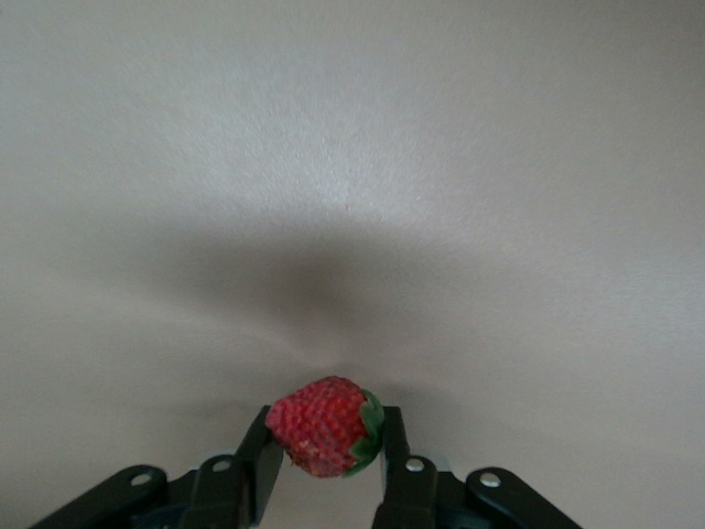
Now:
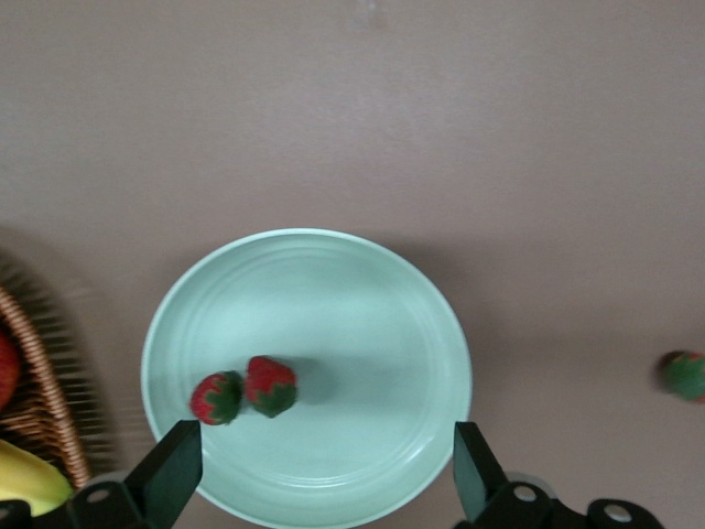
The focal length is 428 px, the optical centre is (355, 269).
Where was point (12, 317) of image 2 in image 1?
out of view
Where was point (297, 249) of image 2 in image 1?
out of view
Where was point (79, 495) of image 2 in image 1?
on the gripper
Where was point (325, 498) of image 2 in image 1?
out of view
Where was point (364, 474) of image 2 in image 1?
out of view
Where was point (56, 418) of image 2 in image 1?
out of view
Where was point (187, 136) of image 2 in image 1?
out of view
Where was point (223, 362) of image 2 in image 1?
out of view
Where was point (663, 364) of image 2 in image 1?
out of view
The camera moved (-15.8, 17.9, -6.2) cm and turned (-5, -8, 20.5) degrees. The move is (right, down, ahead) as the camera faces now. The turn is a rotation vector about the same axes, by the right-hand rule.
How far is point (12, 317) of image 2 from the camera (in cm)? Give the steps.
Same point in image 1: out of view, so can't triangulate
Depth by eye ≈ 23.4 cm
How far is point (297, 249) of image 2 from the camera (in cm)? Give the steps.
Same point in image 1: out of view, so can't triangulate
Depth by eye ≈ 25.2 cm
